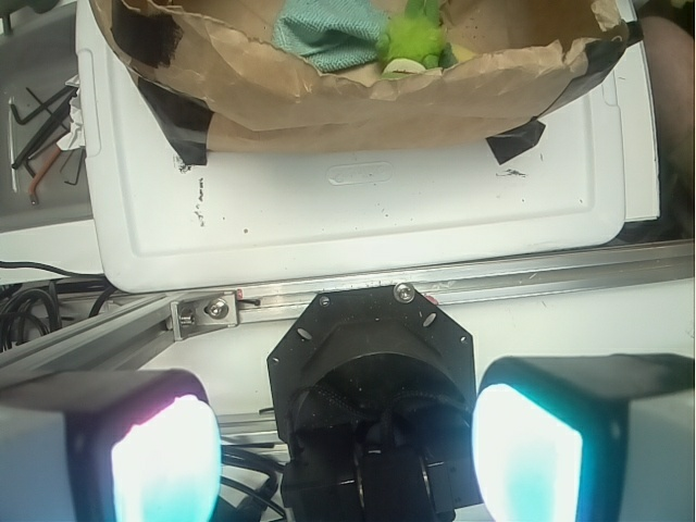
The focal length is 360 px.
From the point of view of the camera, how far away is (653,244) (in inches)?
9.44

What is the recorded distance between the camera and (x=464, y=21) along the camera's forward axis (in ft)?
0.714

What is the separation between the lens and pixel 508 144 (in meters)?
0.225

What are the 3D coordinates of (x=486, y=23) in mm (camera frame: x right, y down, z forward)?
(100, -155, 218)

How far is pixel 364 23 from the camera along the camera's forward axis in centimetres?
21.3

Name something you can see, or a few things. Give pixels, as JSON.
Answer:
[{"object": "blue cloth", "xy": [327, 30]}, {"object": "white tray lid", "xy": [359, 200]}, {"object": "aluminium rail", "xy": [435, 285]}]

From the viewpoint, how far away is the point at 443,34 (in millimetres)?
214

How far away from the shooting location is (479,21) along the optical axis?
0.218 metres

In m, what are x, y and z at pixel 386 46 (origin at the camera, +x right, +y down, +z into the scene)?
(0.035, -0.137, 0.218)

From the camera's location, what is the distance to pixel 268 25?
0.783ft

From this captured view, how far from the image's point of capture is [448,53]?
211 millimetres
